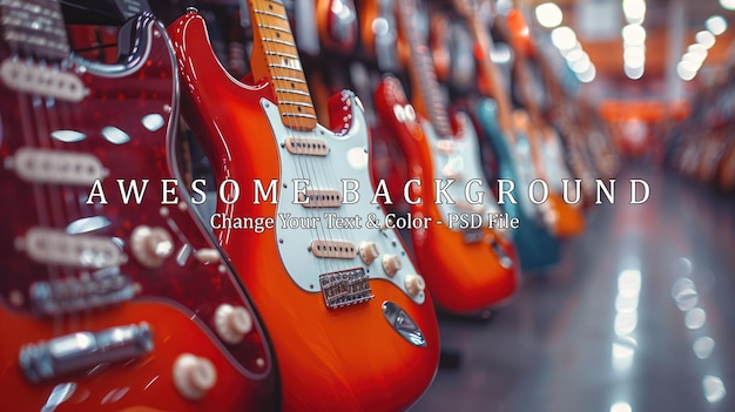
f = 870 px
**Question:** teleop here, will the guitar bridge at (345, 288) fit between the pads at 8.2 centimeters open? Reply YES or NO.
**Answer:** YES

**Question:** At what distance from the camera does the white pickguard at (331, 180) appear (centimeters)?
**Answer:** around 112.8 centimeters

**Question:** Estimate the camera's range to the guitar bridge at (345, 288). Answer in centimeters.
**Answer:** around 107.0 centimeters

